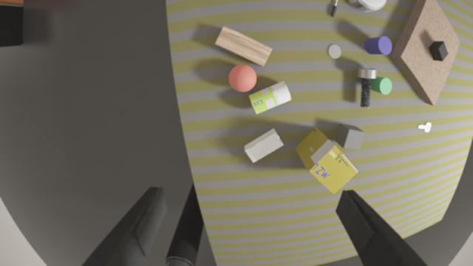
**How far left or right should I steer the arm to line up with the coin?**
About 0.158 meters right, I think.

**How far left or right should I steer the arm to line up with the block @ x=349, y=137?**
About 0.189 meters right, I think.

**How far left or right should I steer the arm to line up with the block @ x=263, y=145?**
About 0.034 meters right, I think.

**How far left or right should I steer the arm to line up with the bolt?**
About 0.217 meters right, I think.

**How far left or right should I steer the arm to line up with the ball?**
About 0.003 meters left, I think.

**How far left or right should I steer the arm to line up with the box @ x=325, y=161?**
About 0.122 meters right, I think.

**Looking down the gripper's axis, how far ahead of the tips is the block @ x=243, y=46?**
Roughly 0.241 meters ahead of the tips.

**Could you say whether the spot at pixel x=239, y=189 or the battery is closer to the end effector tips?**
Go with the battery.

